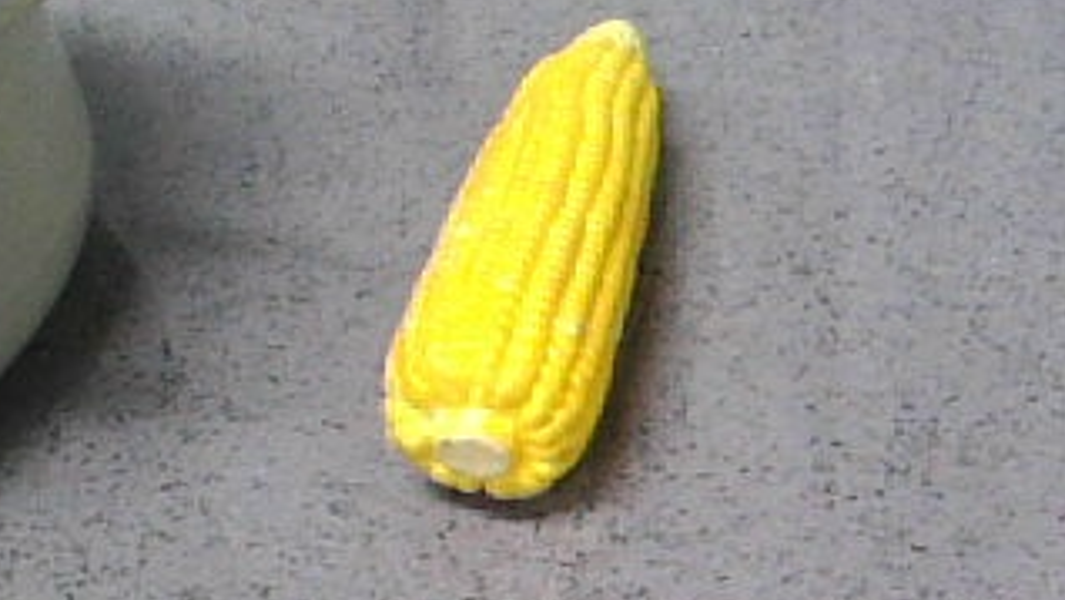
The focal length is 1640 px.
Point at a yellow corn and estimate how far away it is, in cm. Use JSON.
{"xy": [500, 360], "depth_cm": 36.8}
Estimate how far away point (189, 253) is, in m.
0.47
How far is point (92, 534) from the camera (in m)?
0.39
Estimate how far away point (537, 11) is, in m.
0.55
